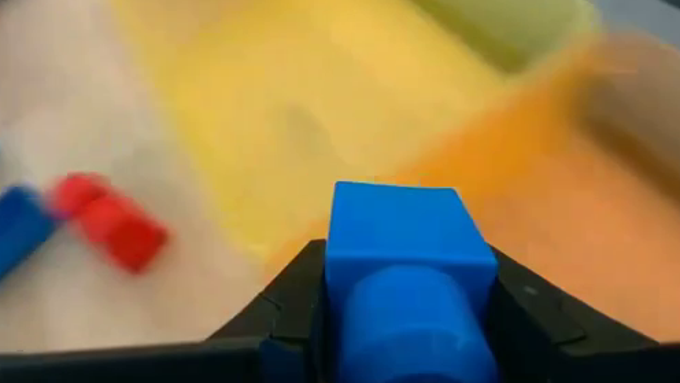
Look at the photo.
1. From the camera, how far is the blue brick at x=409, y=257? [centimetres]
Roughly 8.6 cm
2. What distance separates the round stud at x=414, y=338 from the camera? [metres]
Roughly 0.071 m
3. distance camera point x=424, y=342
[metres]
Roughly 0.070 m
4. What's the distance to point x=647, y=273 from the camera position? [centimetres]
Roughly 19.1 cm
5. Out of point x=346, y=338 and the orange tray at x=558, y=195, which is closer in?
Point x=346, y=338
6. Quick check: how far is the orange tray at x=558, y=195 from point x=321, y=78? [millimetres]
Roughly 159 mm
